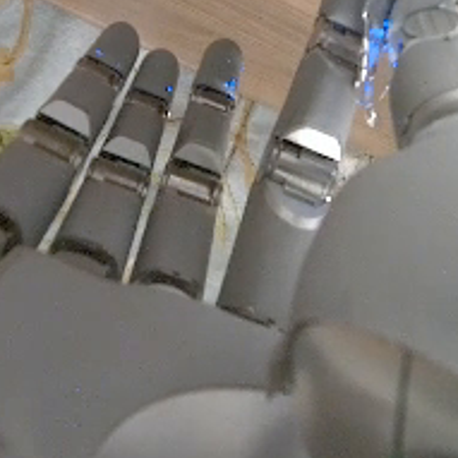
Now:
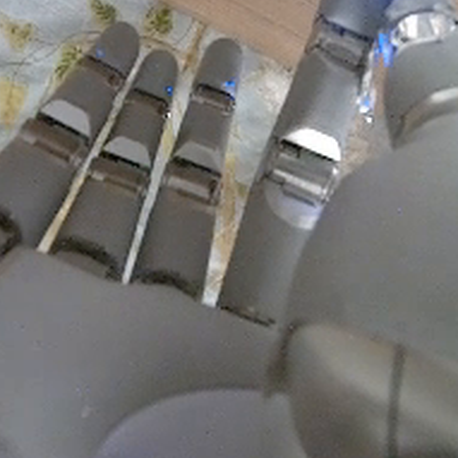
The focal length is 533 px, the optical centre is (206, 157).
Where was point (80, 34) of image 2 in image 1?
hidden
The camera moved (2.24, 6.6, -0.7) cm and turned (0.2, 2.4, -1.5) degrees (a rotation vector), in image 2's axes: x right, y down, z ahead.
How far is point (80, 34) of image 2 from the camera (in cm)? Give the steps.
In image 1: hidden, so can't triangulate
Depth by eye ≈ 45.5 cm
